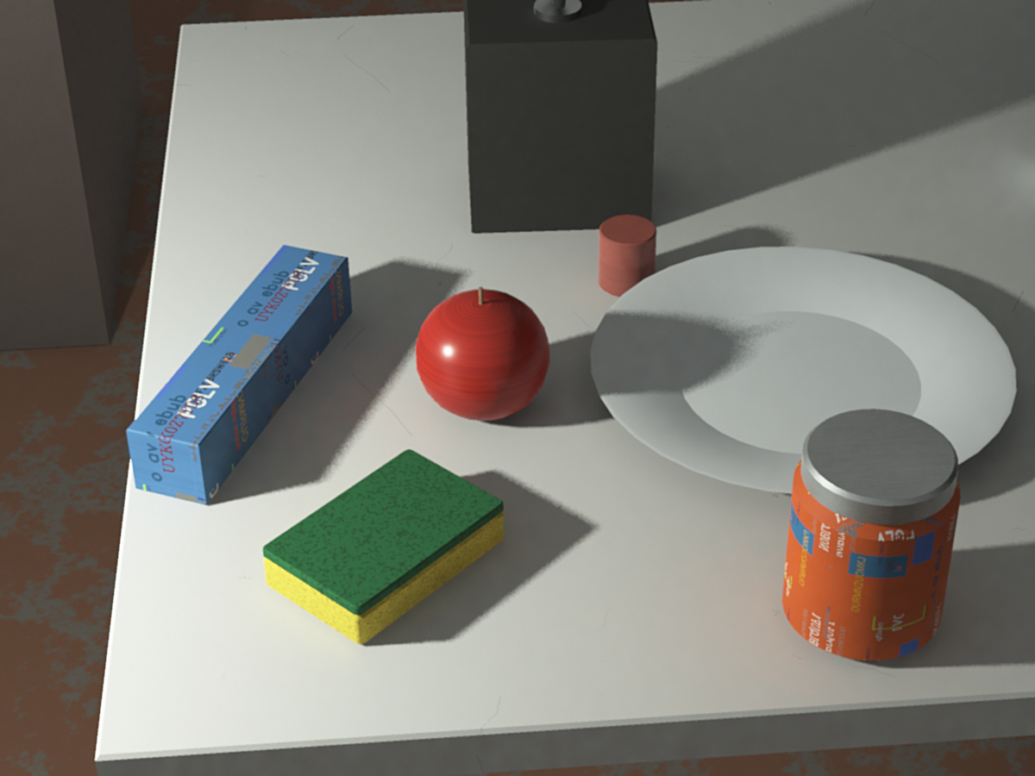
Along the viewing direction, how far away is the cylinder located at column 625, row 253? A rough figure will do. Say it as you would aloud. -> one hundred nineteen centimetres
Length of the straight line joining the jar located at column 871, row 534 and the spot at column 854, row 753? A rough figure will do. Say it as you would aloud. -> one hundred seven centimetres
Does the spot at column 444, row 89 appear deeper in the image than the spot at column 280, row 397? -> yes
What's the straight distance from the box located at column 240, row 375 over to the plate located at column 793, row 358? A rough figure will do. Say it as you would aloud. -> thirty-two centimetres
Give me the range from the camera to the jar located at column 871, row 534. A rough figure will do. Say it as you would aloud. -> ninety-one centimetres
